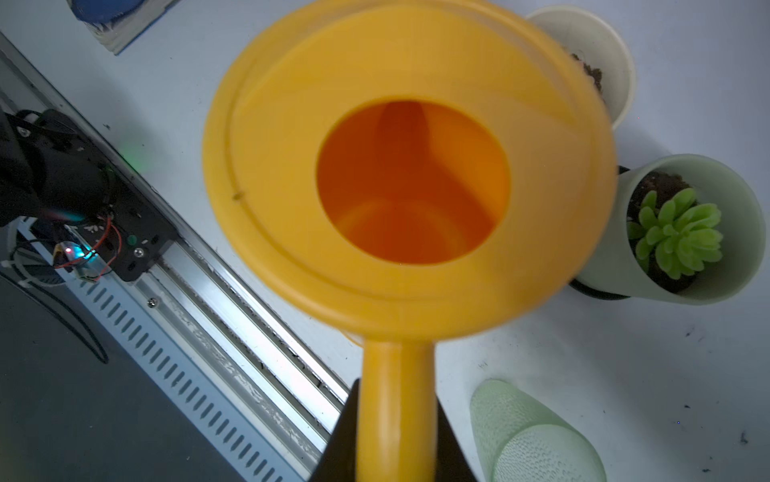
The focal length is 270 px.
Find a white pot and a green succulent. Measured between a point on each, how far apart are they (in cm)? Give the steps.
White pot: pixel (613, 273), depth ≈ 21.3 cm
Green succulent: pixel (677, 233), depth ≈ 19.6 cm
Offset across the image ≈ 4.4 cm
Depth offset = 21.3 − 19.6 = 1.7 cm
Straight-line distance = √(offset across the image² + depth offset²) = √(4.4² + 1.7²) = 4.7 cm
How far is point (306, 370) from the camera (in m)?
0.29
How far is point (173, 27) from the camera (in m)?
0.32
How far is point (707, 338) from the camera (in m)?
0.28
